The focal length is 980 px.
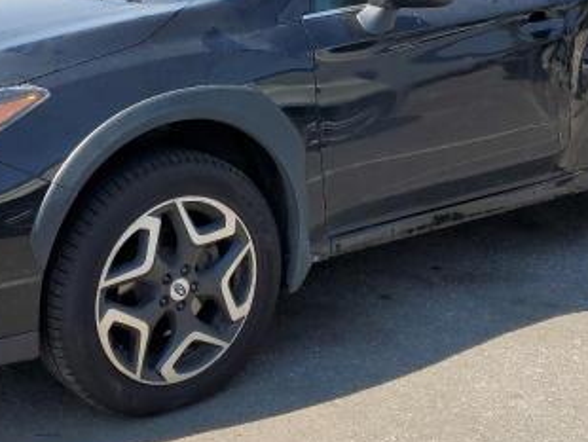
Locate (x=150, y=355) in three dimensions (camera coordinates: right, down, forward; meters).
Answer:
(-0.42, 0.39, 2.89)

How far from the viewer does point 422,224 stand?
3.52 meters

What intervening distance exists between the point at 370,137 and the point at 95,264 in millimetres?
1051

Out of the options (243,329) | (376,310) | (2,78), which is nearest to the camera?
(2,78)

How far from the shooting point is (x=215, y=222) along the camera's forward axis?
114 inches

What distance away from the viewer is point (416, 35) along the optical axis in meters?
3.30

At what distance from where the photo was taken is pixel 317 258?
10.6 ft

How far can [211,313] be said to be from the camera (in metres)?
3.02

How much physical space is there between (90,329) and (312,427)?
0.72 m

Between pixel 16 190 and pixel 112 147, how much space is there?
290 millimetres

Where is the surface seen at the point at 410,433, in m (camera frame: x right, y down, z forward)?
(0.33, 0.60, 2.91)

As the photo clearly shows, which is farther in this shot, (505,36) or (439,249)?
(439,249)

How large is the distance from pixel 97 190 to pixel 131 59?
0.38 metres

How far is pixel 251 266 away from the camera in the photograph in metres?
3.02

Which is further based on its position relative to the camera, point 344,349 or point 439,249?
point 439,249

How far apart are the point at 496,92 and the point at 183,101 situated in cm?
134

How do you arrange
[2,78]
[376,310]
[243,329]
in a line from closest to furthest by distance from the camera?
[2,78] → [243,329] → [376,310]

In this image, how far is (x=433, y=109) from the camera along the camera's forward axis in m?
3.38

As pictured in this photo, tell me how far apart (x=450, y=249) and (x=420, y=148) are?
1.18 meters

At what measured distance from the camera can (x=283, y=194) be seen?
308 centimetres

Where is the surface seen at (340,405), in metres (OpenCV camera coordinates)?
(0.14, 0.56, 3.07)

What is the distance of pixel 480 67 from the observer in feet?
11.5
